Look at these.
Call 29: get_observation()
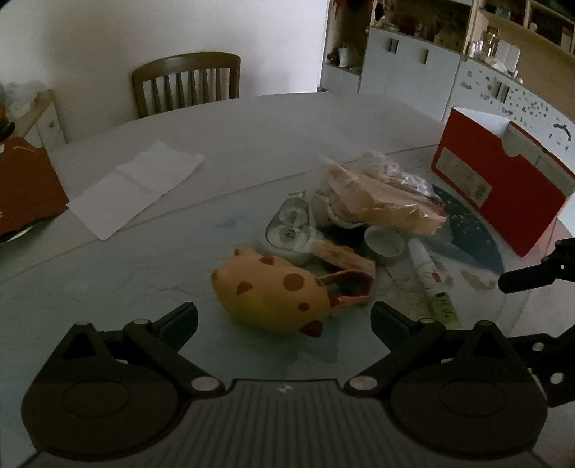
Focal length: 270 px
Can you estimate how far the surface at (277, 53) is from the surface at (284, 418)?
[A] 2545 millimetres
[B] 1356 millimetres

B

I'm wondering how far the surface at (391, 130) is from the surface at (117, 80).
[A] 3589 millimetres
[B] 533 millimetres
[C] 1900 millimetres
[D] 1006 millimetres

D

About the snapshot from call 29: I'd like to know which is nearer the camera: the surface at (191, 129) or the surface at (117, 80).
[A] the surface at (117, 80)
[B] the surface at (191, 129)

B

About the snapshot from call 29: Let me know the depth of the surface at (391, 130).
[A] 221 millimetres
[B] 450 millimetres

B

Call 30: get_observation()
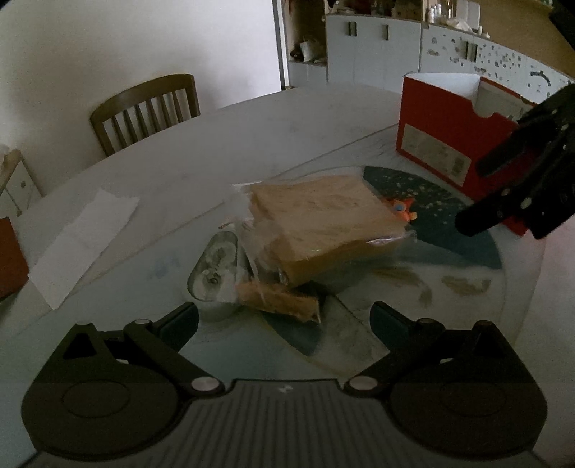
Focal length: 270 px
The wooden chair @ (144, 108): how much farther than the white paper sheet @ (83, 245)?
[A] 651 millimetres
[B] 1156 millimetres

A

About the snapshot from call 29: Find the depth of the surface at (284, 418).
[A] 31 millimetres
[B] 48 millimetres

B

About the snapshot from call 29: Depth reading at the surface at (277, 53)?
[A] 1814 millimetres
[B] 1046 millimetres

B

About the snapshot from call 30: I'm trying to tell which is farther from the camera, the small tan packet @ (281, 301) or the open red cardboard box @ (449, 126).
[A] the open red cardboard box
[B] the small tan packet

A

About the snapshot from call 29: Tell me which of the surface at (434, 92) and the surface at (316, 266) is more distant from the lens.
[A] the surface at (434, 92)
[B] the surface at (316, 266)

A

